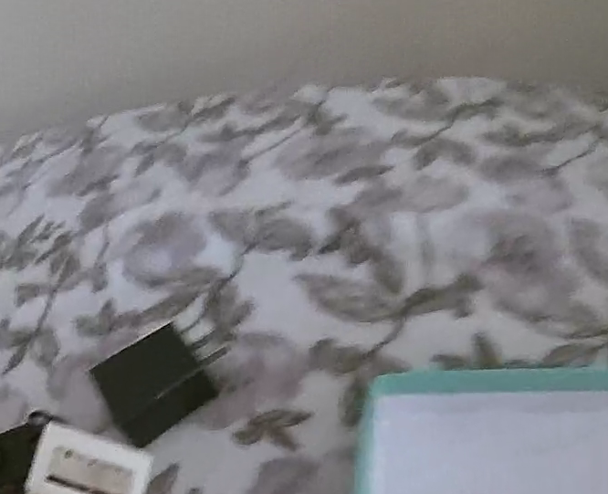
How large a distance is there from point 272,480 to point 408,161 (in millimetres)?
227

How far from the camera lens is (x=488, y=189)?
1.102ft

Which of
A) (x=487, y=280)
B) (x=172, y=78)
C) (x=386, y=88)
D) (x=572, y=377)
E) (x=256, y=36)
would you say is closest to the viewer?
(x=572, y=377)

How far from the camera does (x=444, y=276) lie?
29.4 centimetres

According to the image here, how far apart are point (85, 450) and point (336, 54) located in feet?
1.27

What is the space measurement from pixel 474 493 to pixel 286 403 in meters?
0.10

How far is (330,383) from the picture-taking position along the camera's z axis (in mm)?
259

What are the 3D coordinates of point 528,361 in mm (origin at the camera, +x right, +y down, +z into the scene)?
(107, 49, 248)

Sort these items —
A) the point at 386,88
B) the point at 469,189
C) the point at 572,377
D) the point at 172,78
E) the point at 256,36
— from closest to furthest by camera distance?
the point at 572,377 < the point at 469,189 < the point at 386,88 < the point at 256,36 < the point at 172,78

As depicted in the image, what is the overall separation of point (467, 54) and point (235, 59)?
20.2cm

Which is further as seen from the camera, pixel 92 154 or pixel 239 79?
pixel 239 79

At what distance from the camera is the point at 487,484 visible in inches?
8.18

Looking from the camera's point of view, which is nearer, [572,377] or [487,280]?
[572,377]

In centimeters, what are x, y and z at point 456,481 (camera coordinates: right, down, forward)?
(6.5, 9.4, 21.2)

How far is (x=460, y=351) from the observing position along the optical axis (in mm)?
258

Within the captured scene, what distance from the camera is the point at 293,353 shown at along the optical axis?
27.6 centimetres

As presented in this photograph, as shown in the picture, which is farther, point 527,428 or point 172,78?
point 172,78

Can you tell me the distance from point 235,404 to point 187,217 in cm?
13.7

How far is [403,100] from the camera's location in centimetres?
42.3

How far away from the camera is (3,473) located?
9.14 inches

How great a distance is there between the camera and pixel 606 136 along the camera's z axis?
1.180 feet

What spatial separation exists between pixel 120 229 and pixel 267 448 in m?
0.20

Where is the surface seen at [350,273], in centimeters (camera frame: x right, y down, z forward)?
(2.5, 1.4, 30.8)
